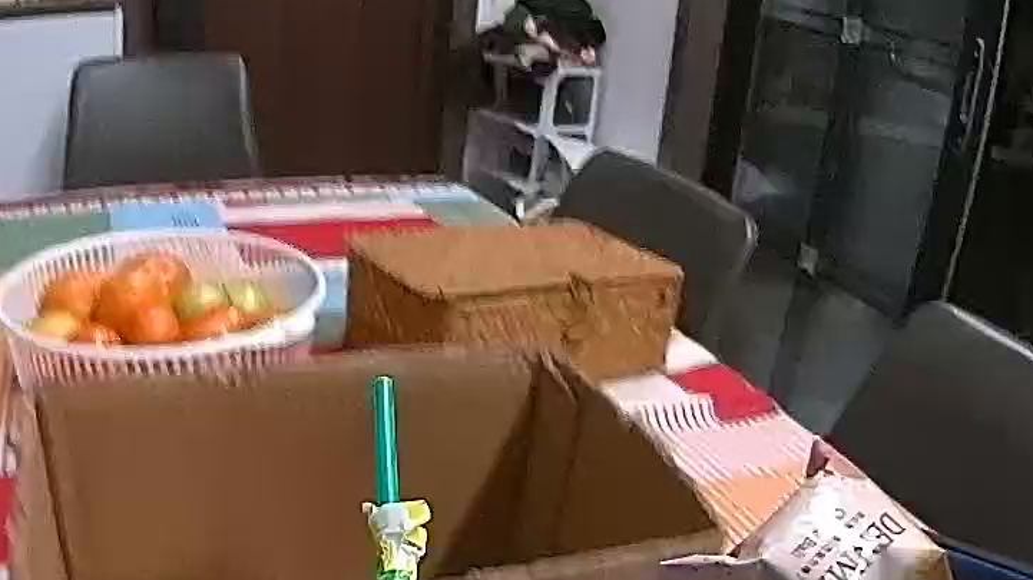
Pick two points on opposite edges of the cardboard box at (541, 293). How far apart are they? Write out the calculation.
Physical size ≈ 28.0 cm
Edge pixels: (349, 268), (676, 312)
Apparent size = √((676 − 349)² + (312 − 268)²) = 330 px
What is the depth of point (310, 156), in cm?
254.6
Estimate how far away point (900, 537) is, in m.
0.158
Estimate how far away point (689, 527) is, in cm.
30.9
